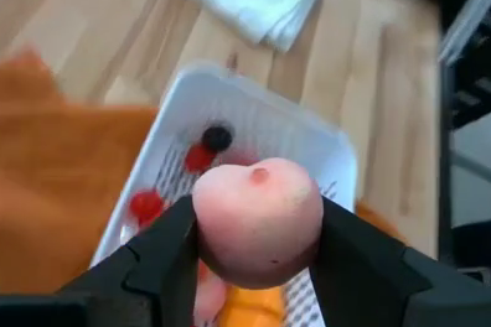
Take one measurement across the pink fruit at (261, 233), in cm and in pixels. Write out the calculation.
Actual span ≈ 2.9 cm
Edges: (252, 165), (269, 286)
Span in pixels = √((269 - 252)² + (286 - 165)²) = 122 px
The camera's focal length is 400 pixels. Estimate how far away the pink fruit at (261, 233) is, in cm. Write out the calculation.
Distance from the camera = focal length × actual span / span in pixels = 400 × 2.9 / 122 = 9.5 cm
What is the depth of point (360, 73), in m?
0.480
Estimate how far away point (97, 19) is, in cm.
37.8
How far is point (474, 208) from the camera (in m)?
1.754
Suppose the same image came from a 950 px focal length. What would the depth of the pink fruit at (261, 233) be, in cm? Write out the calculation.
Distance from the camera = focal length × actual span / span in pixels = 950 × 2.9 / 122 = 22.6 cm
